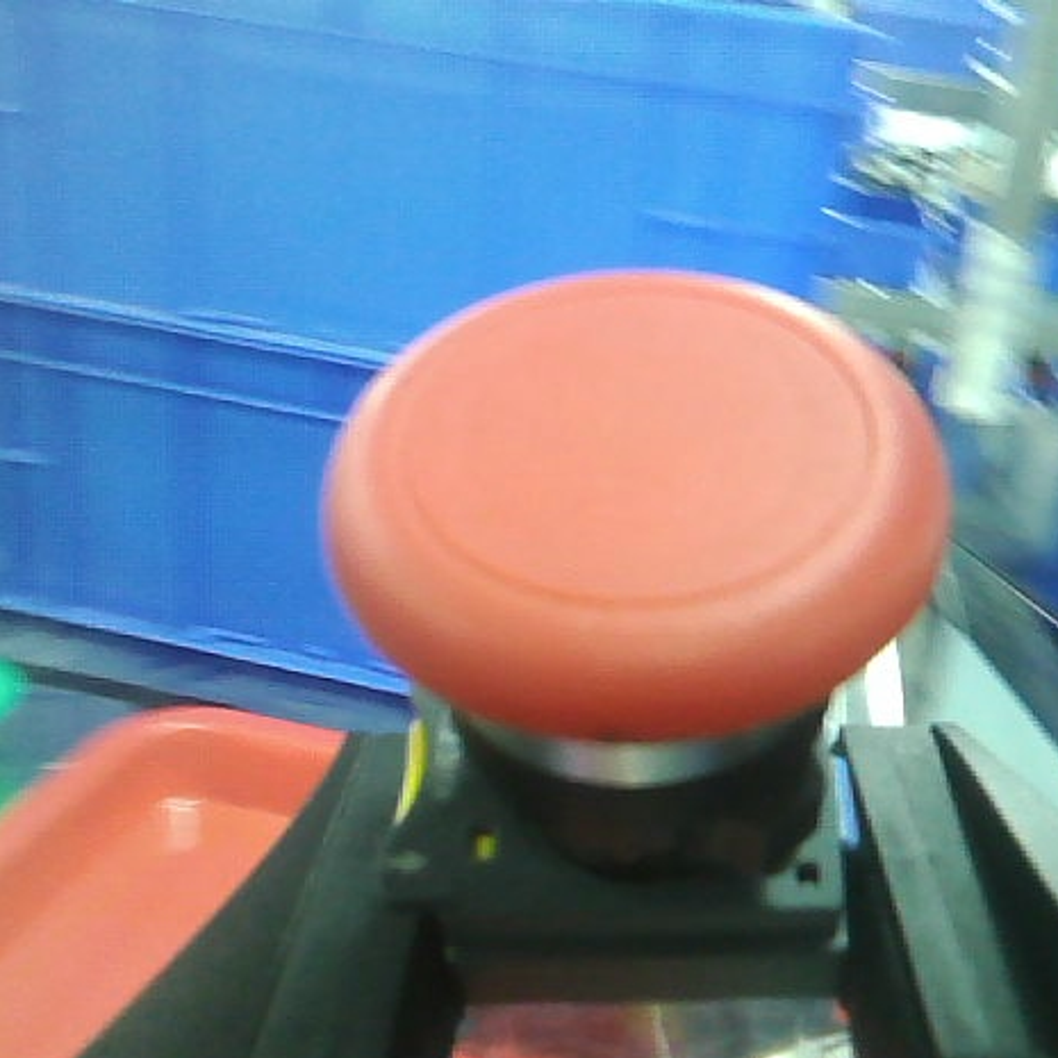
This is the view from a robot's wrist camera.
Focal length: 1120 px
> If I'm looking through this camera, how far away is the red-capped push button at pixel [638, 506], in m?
Depth: 0.077 m.
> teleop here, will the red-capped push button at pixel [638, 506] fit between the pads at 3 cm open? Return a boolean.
False
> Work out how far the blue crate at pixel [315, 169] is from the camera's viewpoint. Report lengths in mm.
About 476 mm.
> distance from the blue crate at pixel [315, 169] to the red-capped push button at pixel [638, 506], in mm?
roughly 447 mm
